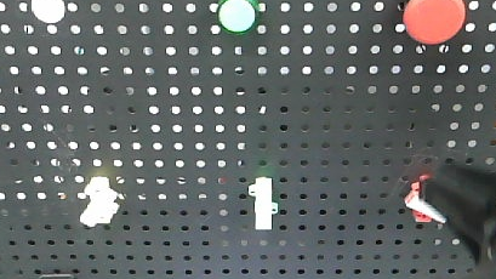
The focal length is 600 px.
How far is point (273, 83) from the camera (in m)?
0.43
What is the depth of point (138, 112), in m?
0.43
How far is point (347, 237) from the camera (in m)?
0.49
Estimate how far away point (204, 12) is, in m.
0.40
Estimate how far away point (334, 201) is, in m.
0.47
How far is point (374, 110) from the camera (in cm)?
43.4
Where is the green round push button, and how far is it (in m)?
(238, 12), 0.389 m
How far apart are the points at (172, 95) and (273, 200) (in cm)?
11.0
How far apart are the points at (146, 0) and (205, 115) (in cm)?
9.6
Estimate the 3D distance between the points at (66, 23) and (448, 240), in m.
0.34
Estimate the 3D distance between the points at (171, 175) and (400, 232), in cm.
19.1
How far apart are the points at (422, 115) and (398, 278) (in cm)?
16.0
